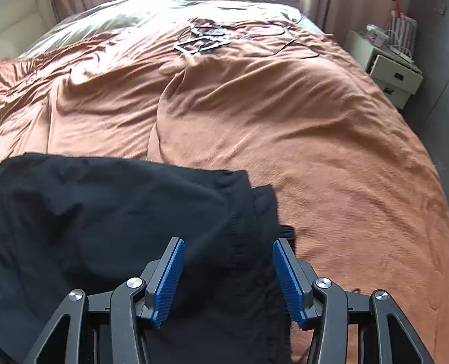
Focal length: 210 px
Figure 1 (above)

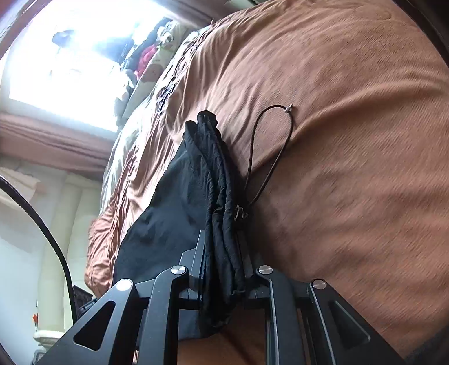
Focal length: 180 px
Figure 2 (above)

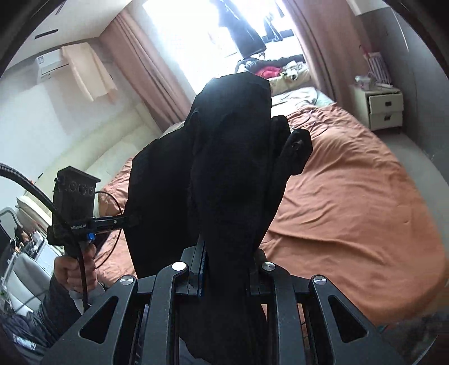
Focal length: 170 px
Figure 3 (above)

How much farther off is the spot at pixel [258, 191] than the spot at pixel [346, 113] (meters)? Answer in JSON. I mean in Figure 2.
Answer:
{"estimate_m": 0.054}
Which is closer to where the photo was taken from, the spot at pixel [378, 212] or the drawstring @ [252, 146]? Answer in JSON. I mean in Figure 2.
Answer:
{"estimate": "spot at pixel [378, 212]"}
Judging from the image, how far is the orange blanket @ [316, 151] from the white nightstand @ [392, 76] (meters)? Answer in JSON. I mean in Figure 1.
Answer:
{"estimate_m": 1.114}
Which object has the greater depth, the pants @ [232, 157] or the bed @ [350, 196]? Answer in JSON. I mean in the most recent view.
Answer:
{"estimate": "bed"}
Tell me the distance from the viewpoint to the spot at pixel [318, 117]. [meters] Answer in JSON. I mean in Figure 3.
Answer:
{"estimate_m": 0.589}
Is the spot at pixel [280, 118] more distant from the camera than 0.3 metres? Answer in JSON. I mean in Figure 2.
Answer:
{"estimate": false}
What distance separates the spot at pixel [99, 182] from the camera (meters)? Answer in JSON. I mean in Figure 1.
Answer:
{"estimate_m": 0.212}
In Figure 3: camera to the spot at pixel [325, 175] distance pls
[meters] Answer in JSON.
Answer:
{"estimate_m": 0.381}
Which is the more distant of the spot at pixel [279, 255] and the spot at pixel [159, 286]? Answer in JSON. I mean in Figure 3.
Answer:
{"estimate": "spot at pixel [279, 255]"}
